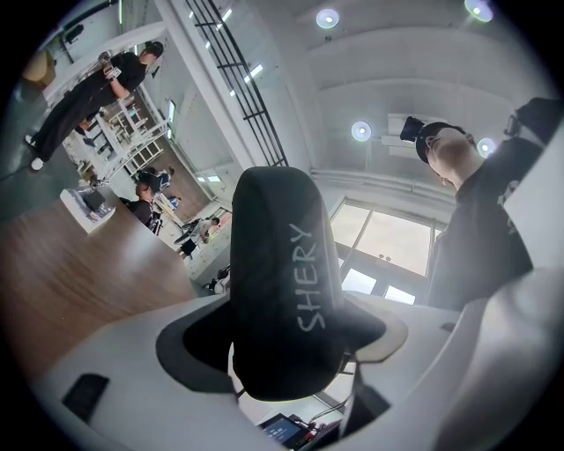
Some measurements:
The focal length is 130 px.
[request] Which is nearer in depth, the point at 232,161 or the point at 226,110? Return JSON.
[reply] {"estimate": "point at 226,110"}
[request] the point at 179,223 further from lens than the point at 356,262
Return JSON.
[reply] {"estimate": true}
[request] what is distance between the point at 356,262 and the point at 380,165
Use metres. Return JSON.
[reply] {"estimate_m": 2.85}
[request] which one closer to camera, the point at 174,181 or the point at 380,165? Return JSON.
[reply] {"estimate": "point at 380,165"}
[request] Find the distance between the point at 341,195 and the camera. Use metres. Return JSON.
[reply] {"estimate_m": 3.82}
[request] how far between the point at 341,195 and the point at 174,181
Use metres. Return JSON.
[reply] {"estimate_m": 7.56}
